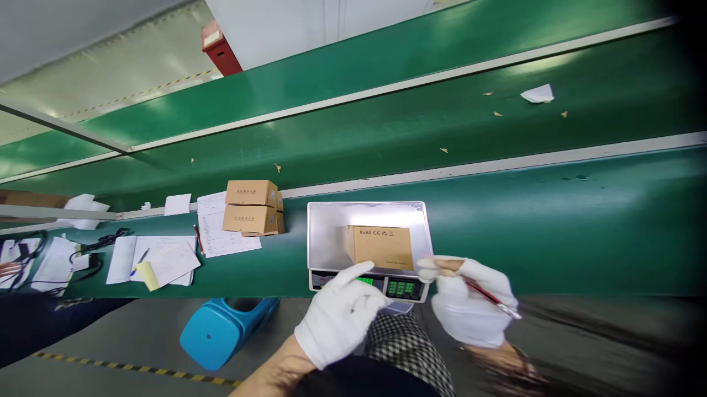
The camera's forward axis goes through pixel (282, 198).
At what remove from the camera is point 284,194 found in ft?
1.926

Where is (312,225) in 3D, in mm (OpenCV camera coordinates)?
(73, 89, 430)

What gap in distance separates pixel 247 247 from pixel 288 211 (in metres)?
0.219

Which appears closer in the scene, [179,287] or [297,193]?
[297,193]

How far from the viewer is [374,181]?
54.7cm

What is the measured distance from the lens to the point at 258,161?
664 millimetres

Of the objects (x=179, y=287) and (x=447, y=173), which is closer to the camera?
(x=447, y=173)

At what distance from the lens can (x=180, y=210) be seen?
692 millimetres

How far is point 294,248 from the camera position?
1.939 feet

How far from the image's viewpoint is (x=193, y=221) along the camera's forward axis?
67.5 centimetres

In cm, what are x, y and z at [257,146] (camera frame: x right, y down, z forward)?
(-10.1, -26.9, 68.1)

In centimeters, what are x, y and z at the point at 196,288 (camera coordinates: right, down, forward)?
(-31.8, 44.2, 64.0)

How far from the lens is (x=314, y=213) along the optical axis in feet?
1.424

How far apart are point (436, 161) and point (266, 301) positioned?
1.232 metres

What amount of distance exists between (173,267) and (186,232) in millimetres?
166

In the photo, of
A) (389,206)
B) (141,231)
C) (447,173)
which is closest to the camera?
(389,206)

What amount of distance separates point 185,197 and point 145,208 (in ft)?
0.700

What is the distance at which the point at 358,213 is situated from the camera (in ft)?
1.347

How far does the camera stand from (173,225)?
2.276 feet

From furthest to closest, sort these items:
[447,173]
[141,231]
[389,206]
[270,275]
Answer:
[141,231] → [270,275] → [447,173] → [389,206]

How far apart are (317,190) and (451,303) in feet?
1.372

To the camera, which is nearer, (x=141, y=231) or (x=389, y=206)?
(x=389, y=206)

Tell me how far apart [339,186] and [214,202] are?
0.466 metres
